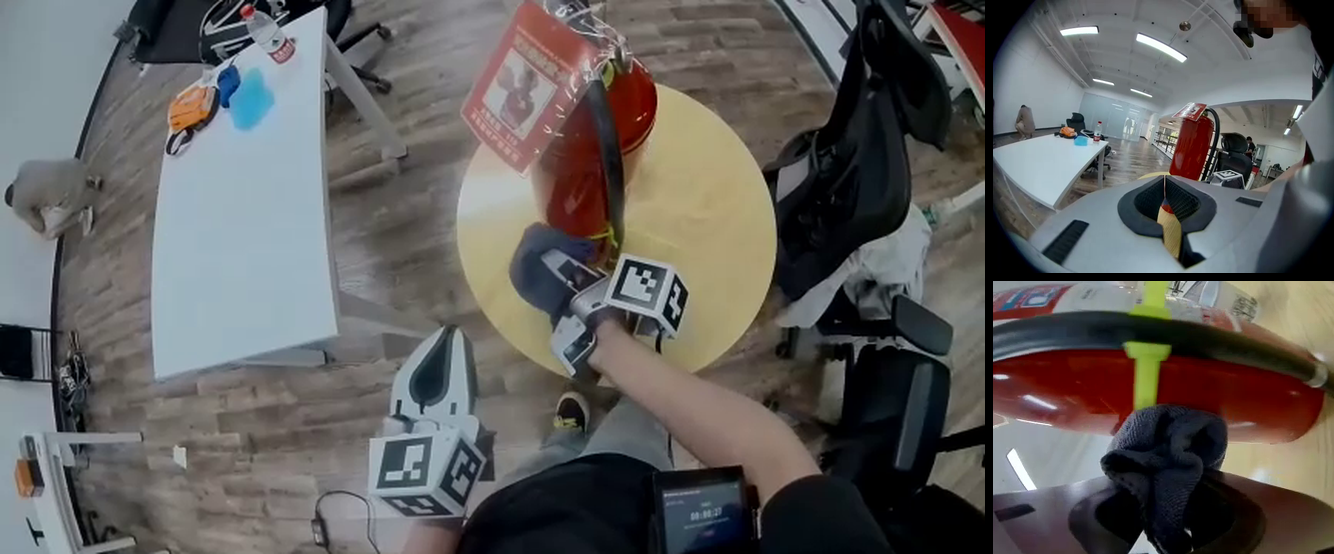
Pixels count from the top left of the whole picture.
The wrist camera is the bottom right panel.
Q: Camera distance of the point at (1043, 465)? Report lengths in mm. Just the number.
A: 3550
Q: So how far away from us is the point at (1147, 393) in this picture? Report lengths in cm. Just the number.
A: 8.5
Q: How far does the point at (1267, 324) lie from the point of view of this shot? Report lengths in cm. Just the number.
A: 15.3
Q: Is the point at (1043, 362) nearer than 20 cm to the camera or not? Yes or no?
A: yes
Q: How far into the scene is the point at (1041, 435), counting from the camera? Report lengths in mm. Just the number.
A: 3533
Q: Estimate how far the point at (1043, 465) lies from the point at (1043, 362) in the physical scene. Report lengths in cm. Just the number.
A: 517.0
